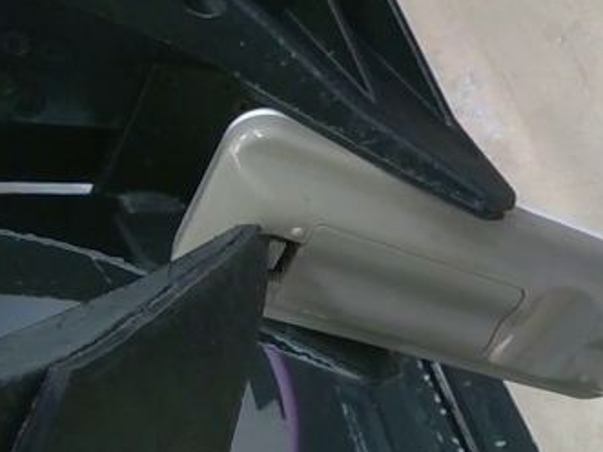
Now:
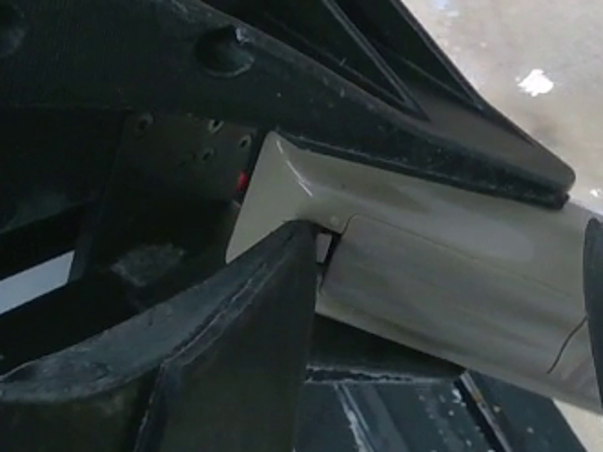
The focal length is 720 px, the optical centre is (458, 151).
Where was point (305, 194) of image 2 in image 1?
moved
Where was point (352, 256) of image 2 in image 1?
moved
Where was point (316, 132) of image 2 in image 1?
moved
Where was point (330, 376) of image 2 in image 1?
moved
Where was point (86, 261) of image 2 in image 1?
moved
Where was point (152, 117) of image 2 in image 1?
moved
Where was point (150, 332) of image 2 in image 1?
on the gripper
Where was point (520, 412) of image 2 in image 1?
out of view
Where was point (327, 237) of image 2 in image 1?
on the gripper
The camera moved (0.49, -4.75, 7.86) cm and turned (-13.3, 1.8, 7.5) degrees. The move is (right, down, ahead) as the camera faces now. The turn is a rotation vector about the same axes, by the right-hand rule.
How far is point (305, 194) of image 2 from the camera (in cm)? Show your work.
Same point in image 1: it moved, so can't triangulate
Depth ≈ 13.8 cm
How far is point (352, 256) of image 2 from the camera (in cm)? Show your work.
Same point in image 1: it moved, so can't triangulate
Depth ≈ 14.2 cm
